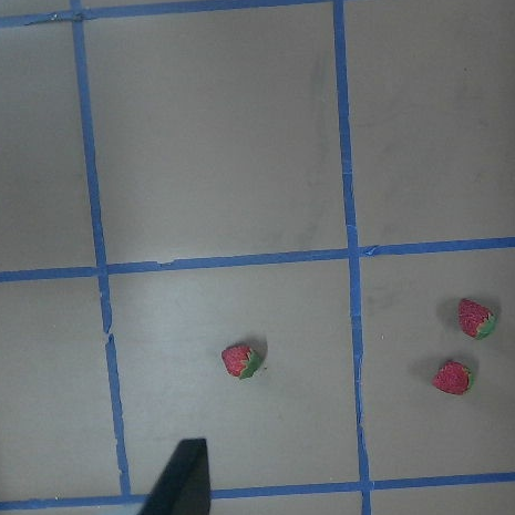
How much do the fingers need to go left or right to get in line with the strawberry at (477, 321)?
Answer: Right 0.127 m.
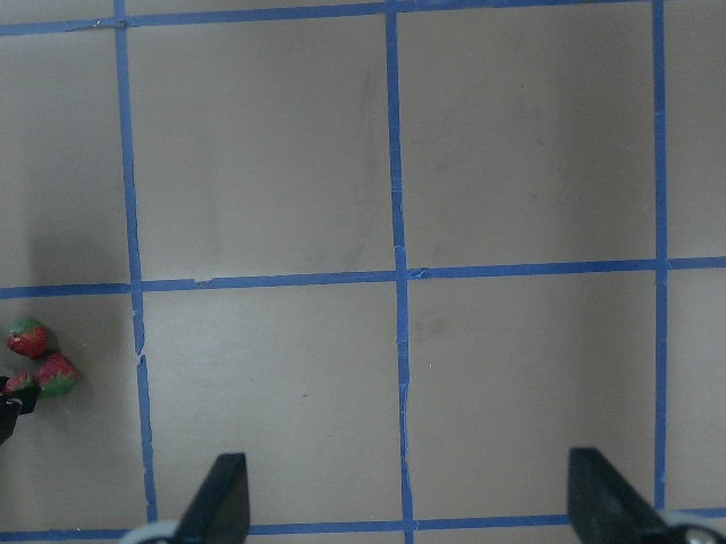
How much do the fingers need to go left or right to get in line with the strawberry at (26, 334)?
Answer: Left 0.313 m.
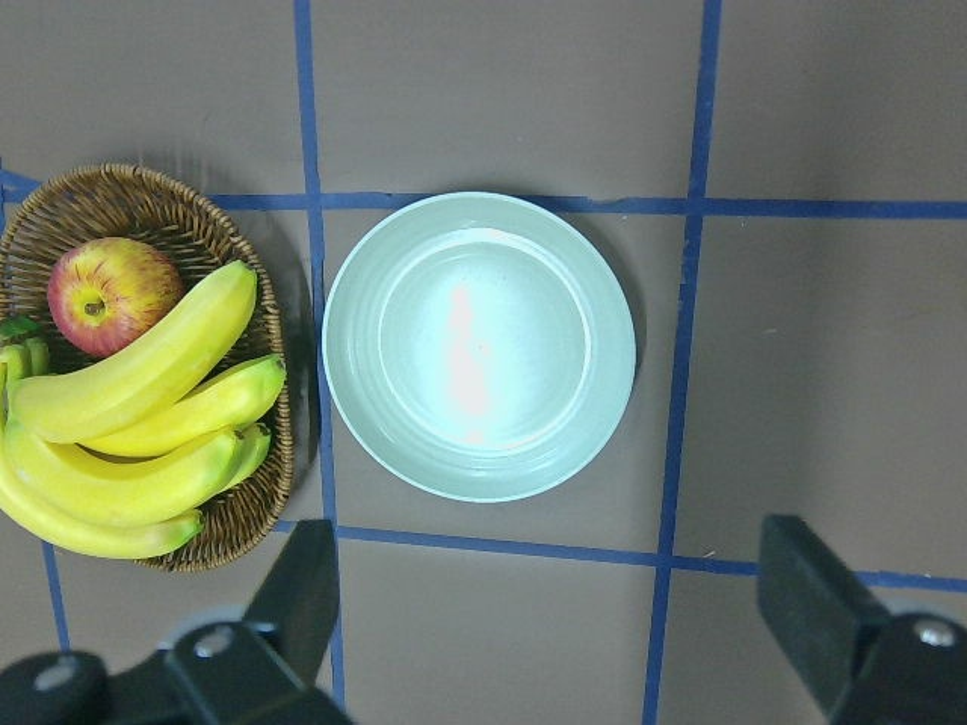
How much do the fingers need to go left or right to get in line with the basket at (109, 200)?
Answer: Left 0.266 m.
